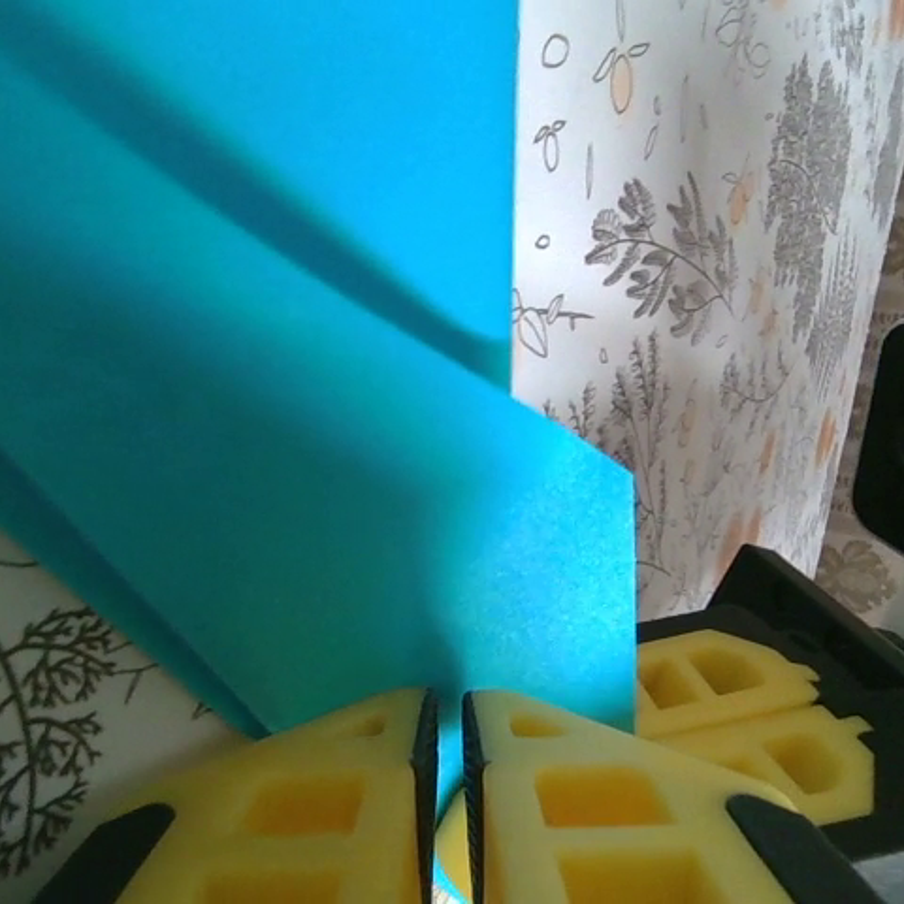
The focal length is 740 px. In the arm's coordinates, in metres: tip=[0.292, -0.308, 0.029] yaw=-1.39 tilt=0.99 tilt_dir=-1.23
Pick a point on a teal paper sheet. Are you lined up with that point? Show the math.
Teal paper sheet: pixel (255, 434)
Going straight down, the gripper lands at: (368, 687)
Gap right in the picture ≈ -0.020 m
Gap up in the picture ≈ 0.042 m
Picture right, in the arm's axes = (cos(yaw), sin(yaw)) = (cos(-1.39), sin(-1.39)) = (0.180, -0.984)
Picture up, in the arm's axes = (-sin(yaw), cos(yaw)) = (0.984, 0.180)
Move = gap right · picture right + gap up · picture up = -0.020 · (0.180, -0.984) + 0.042 · (0.984, 0.180) = (0.038, 0.027) m
New position = tip + move = (0.292, -0.308) + (0.038, 0.027) = (0.330, -0.281) m
Length of the move = √(0.038² + 0.027²) = 0.047 m
Lined up (within 0.02 m)? 0.047 ≥ 0.02, so no
